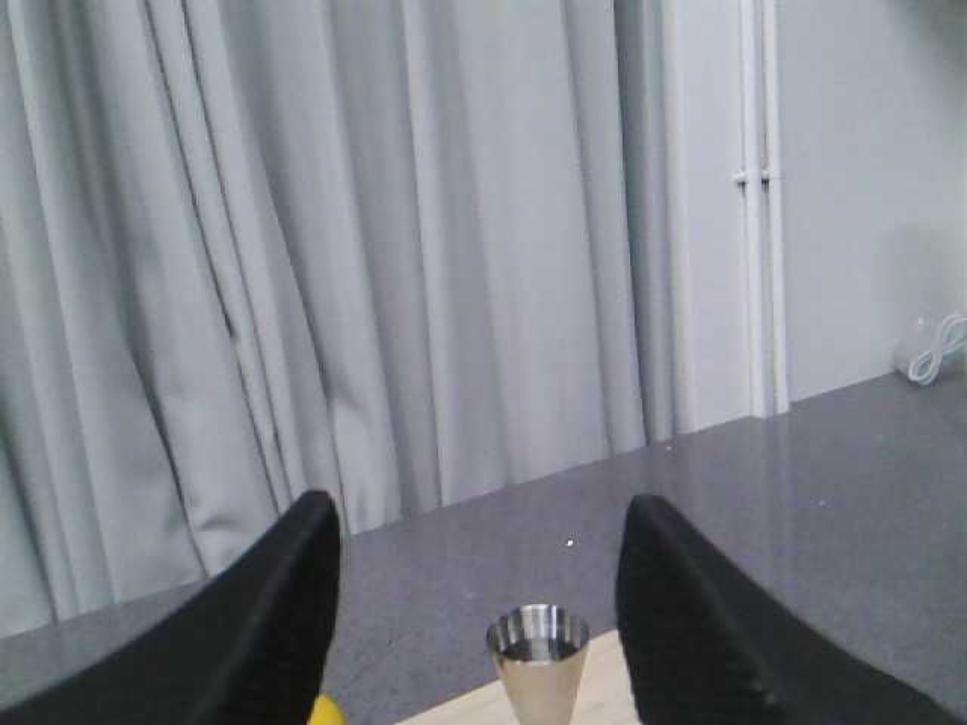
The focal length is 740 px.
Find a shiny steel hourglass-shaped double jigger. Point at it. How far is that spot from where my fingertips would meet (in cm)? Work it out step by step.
Where the fingertips would meet: at (481, 543), depth ≈ 11.6 cm
Shiny steel hourglass-shaped double jigger: at (538, 641), depth ≈ 34.3 cm
Ahead = object depth - fingertip depth = 34.3 - 11.6 = 22.7 cm
Right of the fingertips ≈ 2.5 cm
Down from the fingertips ≈ 10.8 cm
Straight-line distance = sqrt(ahead^2 + right^2 + down^2) = sqrt(22.7^2 + 2.5^2 + 10.8^2) = 25.3 cm
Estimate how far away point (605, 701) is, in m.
0.459
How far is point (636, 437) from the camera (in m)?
0.978
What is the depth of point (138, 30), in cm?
61.7
